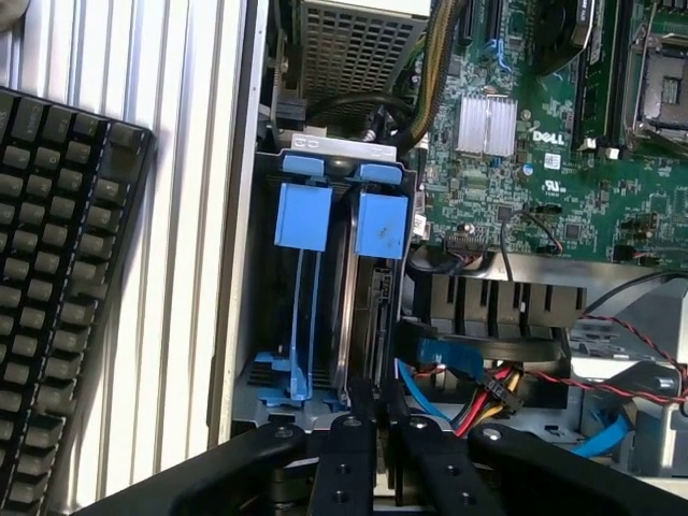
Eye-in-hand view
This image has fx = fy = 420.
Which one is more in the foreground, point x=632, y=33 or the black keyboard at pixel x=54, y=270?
The black keyboard at pixel x=54, y=270
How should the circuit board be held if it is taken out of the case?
By its edges, avoiding the components.
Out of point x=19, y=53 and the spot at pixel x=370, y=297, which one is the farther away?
Point x=19, y=53
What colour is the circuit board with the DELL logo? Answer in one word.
Green
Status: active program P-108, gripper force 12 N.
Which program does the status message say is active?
The active program is P-108.
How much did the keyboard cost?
I can't tell the keyboard's price from the photo.
